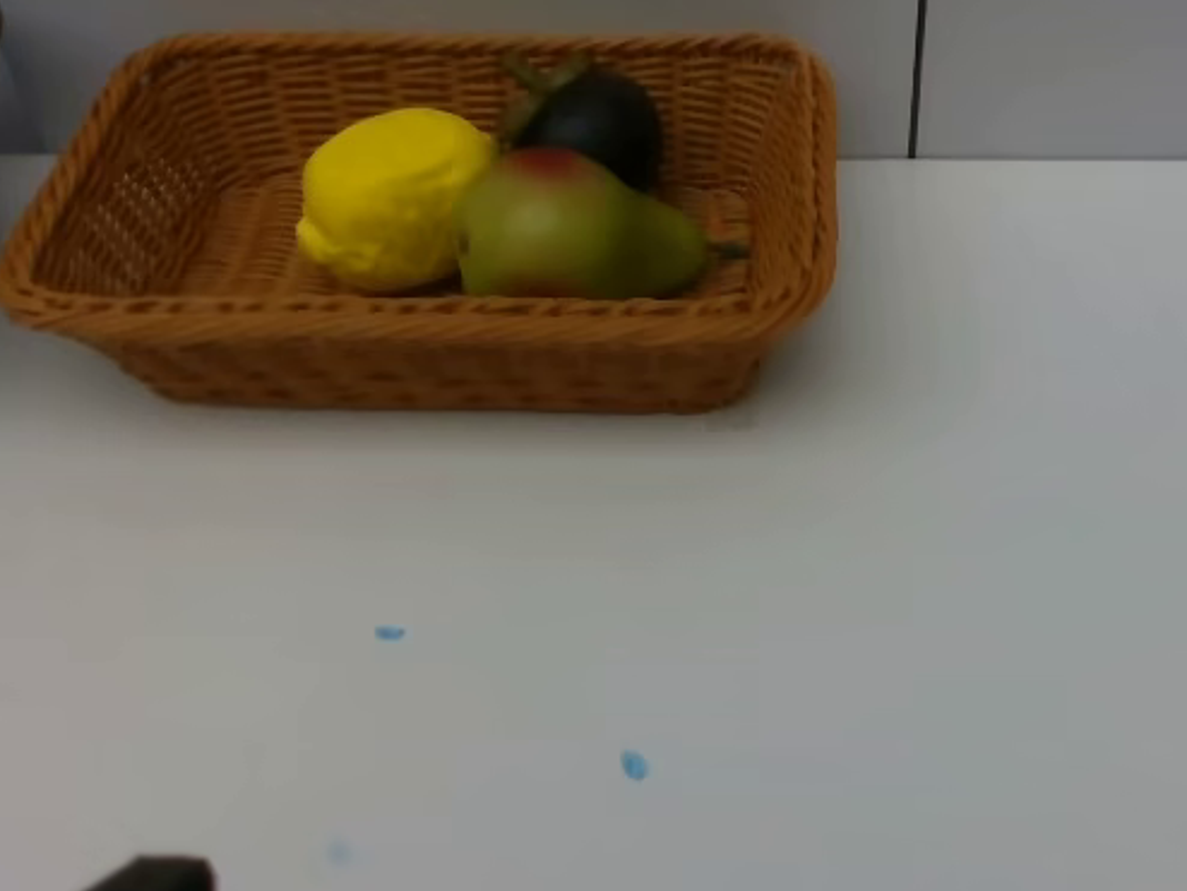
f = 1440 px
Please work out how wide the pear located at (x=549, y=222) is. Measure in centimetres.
roughly 5.3 cm
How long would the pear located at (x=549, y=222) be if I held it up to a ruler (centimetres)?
roughly 9.1 cm
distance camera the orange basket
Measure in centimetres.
roughly 58.7 cm
